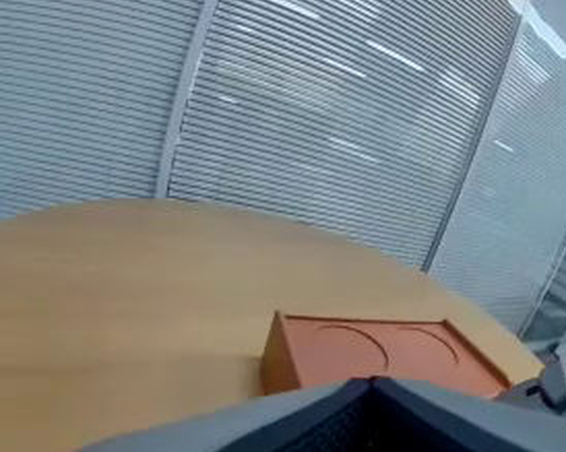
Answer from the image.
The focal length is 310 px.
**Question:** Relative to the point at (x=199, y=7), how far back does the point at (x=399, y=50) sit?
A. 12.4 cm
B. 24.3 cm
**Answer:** A. 12.4 cm

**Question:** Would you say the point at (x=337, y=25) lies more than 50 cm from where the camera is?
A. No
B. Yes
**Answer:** B. Yes

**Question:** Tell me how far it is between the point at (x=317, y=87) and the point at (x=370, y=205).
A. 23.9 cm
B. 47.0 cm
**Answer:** B. 47.0 cm

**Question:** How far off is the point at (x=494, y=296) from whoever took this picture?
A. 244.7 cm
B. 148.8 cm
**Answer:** B. 148.8 cm

